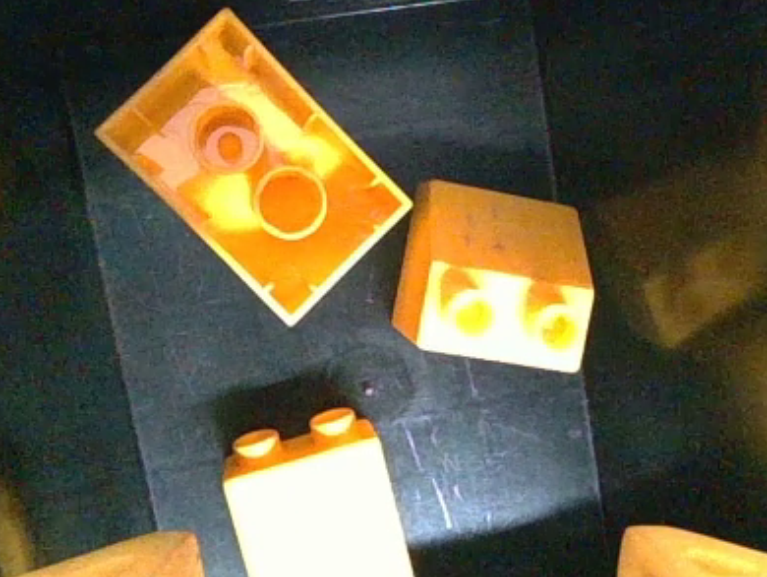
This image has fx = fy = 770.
Question: Suppose the orange-yellow lego at pixel column 225, row 134 gets bumped rightward in the photo. Does that move it toward the centre?
Answer: Yes

Question: Someone sees this photo directly on a screen. Which half, left or right, should they look at to find the orange-yellow lego at pixel column 225, row 134?
Answer: Left

